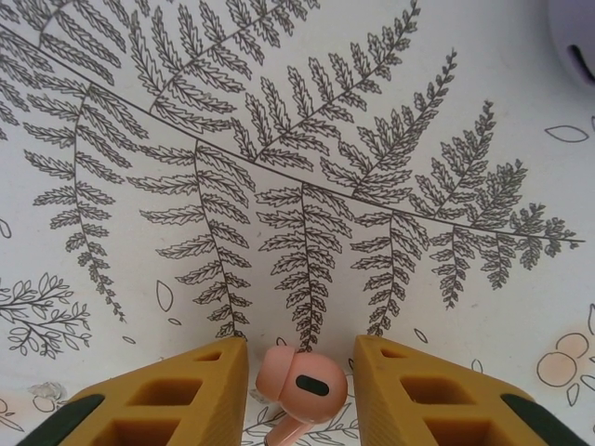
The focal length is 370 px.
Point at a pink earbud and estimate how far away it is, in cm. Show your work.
Pixel: (307, 383)
Opposite edges: (267, 398), (347, 385)
Size in pixels = √((347 - 267)² + (398 - 385)²) = 81 px
Actual size ≈ 2.0 cm
Depth = focal length · actual size / size in pixels = 370 · 2.0 / 81 = 9.1 cm
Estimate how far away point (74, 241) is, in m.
0.09
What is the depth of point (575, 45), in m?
0.06
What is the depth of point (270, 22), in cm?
7.3
